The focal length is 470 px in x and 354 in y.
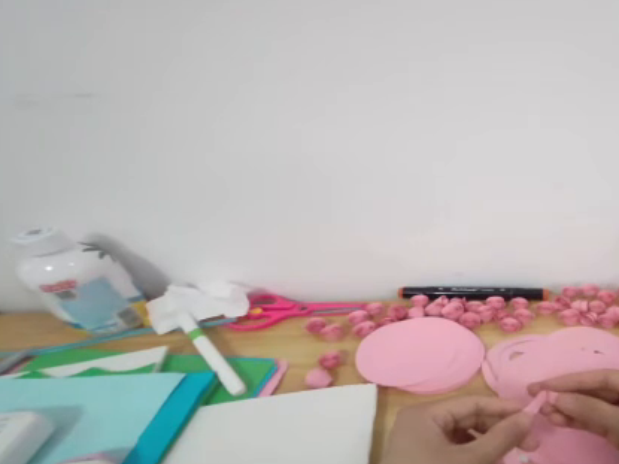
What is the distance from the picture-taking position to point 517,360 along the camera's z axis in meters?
0.380

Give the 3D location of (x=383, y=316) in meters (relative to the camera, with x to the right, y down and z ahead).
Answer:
(0.069, 0.108, 0.468)

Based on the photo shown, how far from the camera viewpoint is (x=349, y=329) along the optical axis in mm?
465

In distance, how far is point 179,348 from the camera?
19.58 inches

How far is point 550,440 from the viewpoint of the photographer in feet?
1.010

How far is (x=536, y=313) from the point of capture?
0.414 m

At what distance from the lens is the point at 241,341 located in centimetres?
50.1

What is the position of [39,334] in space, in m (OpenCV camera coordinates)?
(-0.236, 0.129, 0.596)

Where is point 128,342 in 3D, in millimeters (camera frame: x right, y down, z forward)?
(-147, 132, 529)

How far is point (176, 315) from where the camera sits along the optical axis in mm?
536

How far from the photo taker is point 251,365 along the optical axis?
0.452 m

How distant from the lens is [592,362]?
1.159 feet
